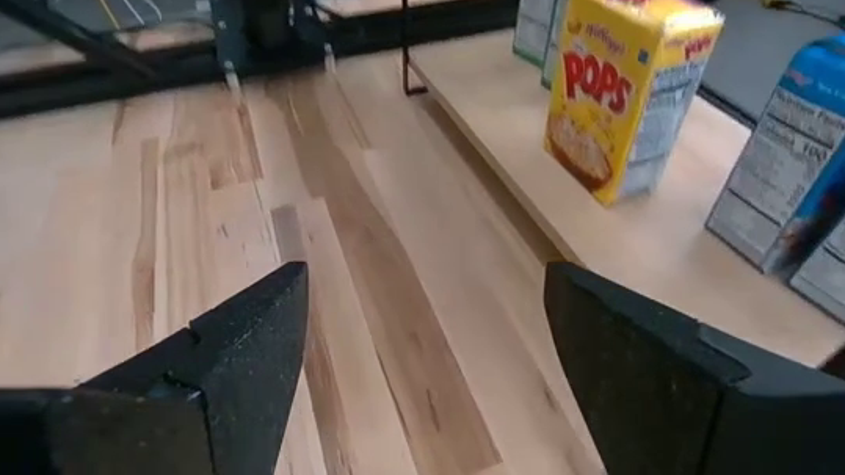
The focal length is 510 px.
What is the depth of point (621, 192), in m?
0.332
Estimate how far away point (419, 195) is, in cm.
41.3
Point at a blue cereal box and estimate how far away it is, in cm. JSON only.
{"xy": [805, 170], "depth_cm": 24.7}
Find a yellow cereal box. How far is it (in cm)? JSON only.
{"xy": [637, 38], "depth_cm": 26.6}
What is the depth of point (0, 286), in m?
0.356
